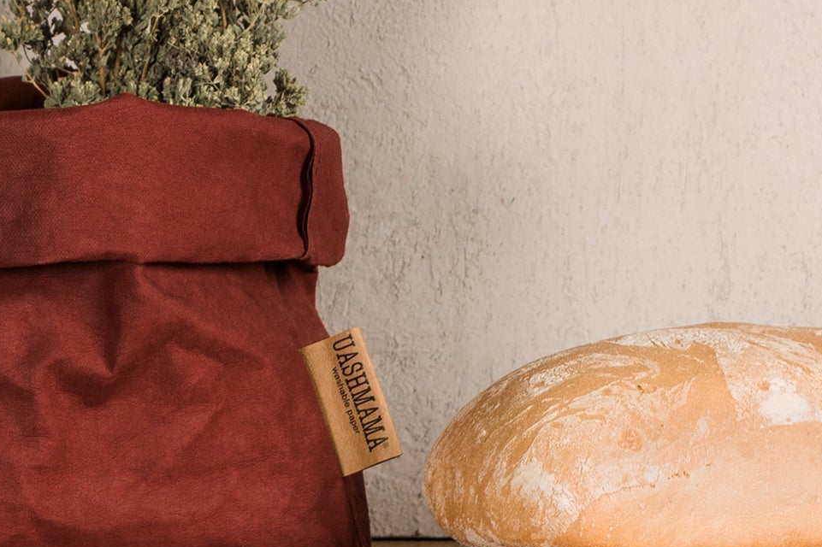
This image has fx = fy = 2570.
Query: Is the brown fabric tag @ (351,400) more than 50 mm wide, edge to edge? (yes/no)
Result: no
Query: How far off is the loaf of bread @ (782,453) from whoever took this picture?
Result: 954 mm
Query: Give me the range from the camera to the burgundy paper bag @ (5,355).
Result: 969 mm
Query: I'm curious how long the brown fabric tag @ (351,400) is.
Result: 53 mm
Query: Estimate the real-world distance between the loaf of bread @ (782,453) and the burgundy paper bag @ (5,355).
Result: 292 mm
